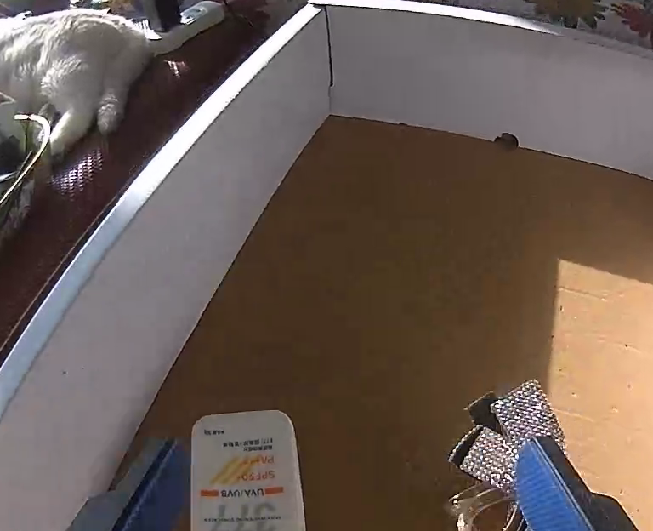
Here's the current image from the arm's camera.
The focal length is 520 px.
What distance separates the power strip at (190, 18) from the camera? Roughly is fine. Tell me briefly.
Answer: Depth: 70 centimeters.
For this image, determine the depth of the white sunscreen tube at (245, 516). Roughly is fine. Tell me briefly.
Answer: Roughly 20 centimeters.
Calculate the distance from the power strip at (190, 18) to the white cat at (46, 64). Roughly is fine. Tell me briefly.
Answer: Around 23 centimeters, point to point.
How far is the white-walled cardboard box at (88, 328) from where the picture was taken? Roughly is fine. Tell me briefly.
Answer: Looks like 20 centimeters.
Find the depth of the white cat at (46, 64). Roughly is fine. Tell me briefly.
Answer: Roughly 59 centimeters.
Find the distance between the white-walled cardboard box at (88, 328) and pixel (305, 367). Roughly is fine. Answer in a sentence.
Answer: I'd say 11 centimeters.
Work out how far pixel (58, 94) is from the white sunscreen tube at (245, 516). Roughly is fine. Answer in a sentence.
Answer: I get 57 centimeters.
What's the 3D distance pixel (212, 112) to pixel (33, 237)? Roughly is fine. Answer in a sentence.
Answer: I get 30 centimeters.
